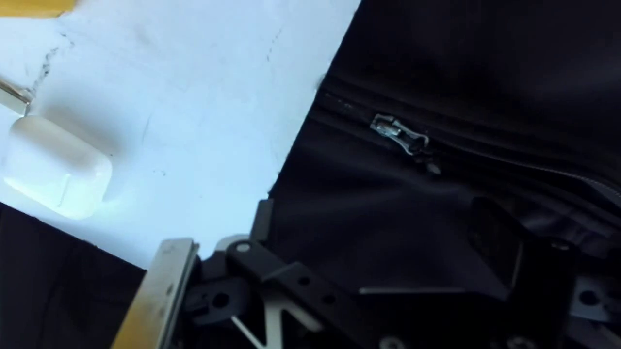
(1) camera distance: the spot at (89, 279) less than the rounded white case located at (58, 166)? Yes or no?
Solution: no
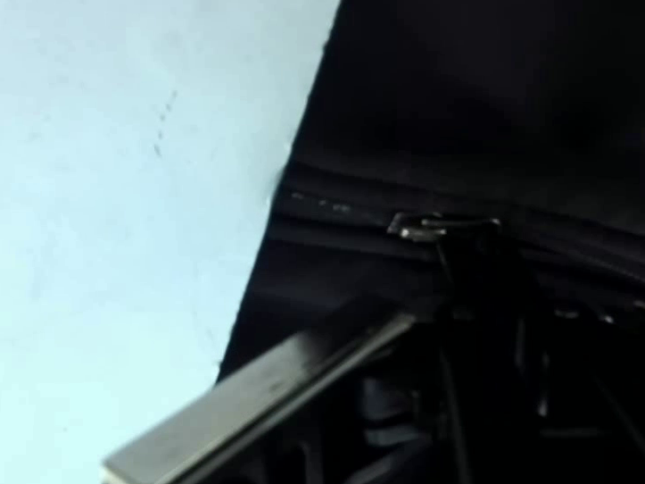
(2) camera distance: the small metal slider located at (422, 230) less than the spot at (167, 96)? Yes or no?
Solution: no
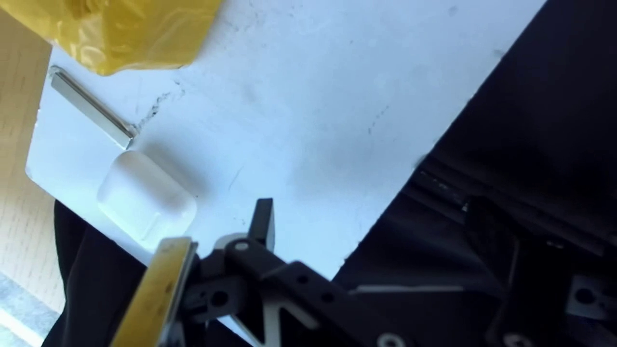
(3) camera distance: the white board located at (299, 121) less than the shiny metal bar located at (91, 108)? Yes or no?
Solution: yes
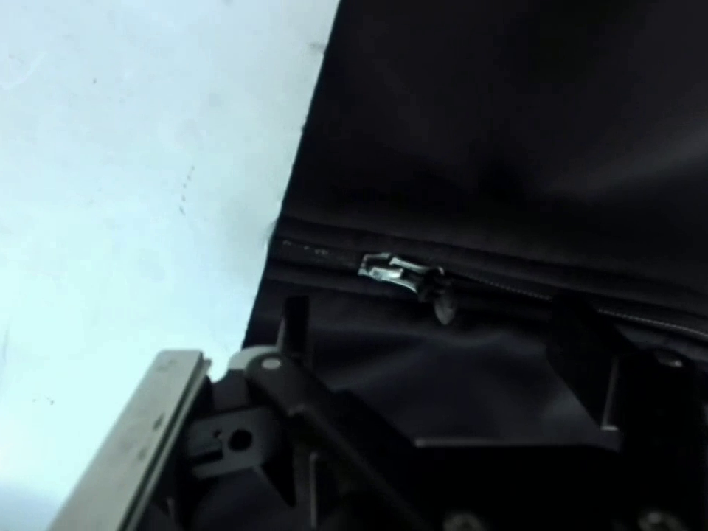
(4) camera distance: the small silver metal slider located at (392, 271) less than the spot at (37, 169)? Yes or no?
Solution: no
